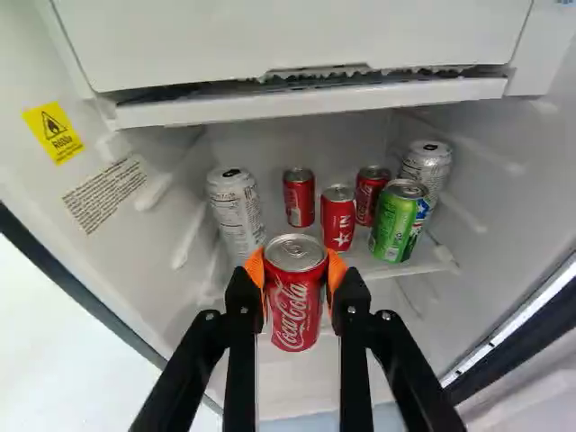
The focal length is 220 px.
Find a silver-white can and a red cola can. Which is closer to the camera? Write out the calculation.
Silver-white can: at (230, 186), depth ≈ 25.8 cm
Red cola can: at (337, 202), depth ≈ 31.0 cm
Depths: 25.8 < 31.0
Closer: silver-white can
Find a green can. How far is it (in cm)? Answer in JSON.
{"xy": [402, 207], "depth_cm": 27.4}
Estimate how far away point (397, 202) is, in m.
0.276
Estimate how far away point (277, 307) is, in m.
0.152
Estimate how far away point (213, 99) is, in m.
0.173
